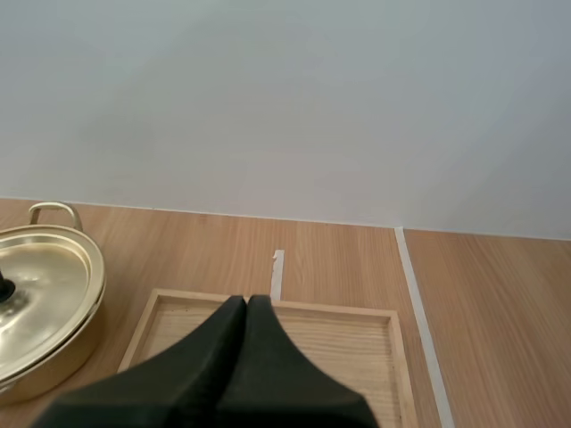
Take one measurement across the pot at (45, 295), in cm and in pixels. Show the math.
Actual span ≈ 18.2 cm
Edge pixels: (52, 202), (52, 389)
Span in the image = 389 - 202 = 187 px
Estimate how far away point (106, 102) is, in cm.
38.5
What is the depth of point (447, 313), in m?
0.389
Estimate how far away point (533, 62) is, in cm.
32.6
